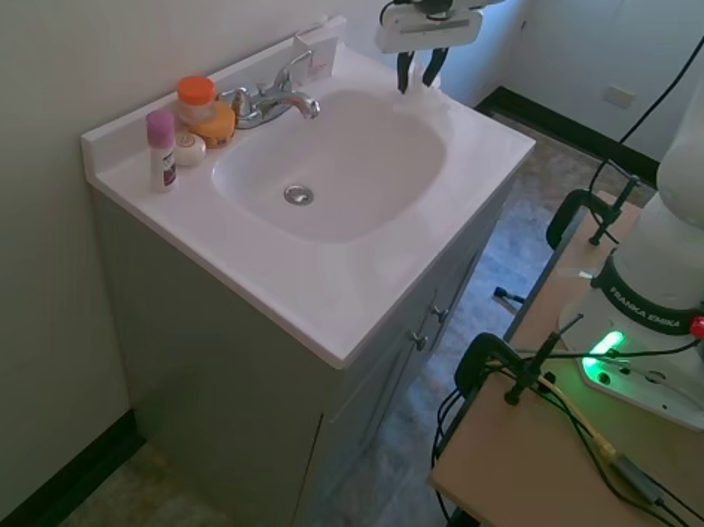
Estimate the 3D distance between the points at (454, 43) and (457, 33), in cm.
2.1
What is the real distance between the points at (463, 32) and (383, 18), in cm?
16.6
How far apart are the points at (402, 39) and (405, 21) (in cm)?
3.4
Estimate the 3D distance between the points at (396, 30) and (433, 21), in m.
0.066
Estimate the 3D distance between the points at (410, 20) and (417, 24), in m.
0.023
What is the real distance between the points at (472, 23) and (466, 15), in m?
0.035
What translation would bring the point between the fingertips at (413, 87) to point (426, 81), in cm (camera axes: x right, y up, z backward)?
2.5, 1.1, 0.3
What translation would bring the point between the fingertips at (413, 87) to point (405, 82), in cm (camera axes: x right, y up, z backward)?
-1.9, 0.2, 3.2
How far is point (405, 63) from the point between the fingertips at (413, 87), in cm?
7.7
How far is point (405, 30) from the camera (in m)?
1.009
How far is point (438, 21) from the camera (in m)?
1.002
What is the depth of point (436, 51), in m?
1.078
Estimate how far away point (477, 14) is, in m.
1.027
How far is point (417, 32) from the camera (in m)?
1.018
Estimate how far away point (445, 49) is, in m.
1.080
